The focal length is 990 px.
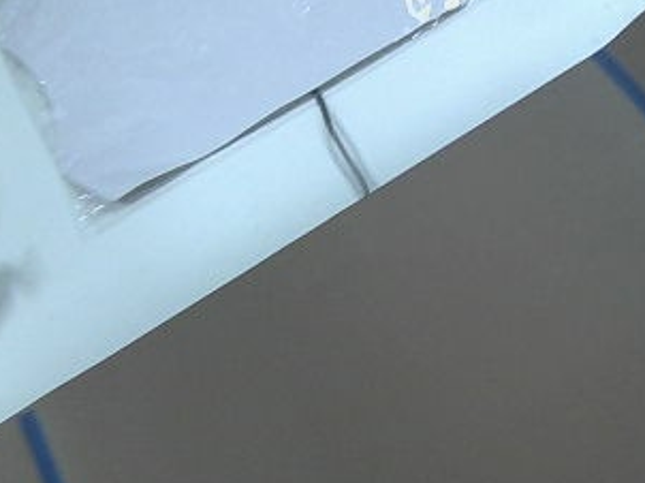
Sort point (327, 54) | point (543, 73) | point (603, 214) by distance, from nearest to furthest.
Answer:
point (603, 214) < point (543, 73) < point (327, 54)

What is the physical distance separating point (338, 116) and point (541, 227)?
9.77 inches

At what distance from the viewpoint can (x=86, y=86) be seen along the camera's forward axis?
2.744 feet

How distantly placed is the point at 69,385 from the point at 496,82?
0.375m

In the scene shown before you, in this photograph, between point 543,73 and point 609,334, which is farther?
point 543,73

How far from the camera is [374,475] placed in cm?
53.0

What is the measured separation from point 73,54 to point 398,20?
0.271 metres

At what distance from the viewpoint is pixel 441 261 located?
577 mm

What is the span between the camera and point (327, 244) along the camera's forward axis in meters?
0.601

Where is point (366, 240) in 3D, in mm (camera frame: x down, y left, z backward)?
(-1, -26, -596)

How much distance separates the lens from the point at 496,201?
58.5cm

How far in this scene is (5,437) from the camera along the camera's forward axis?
596 millimetres

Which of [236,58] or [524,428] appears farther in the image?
[236,58]

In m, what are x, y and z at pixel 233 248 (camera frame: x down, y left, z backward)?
(0.005, 0.063, -0.733)

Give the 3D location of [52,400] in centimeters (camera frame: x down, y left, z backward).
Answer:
(9.1, 15.3, -59.9)

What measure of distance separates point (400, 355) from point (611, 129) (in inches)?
7.45

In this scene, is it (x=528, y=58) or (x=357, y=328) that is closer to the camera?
(x=357, y=328)

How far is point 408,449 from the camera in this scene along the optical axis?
1.742ft

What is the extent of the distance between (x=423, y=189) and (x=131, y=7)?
38.0cm

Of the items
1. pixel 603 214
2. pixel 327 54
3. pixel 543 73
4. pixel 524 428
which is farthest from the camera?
pixel 327 54

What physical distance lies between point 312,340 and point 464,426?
4.02 inches

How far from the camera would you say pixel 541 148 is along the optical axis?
0.594 m

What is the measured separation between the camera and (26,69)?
0.859 m
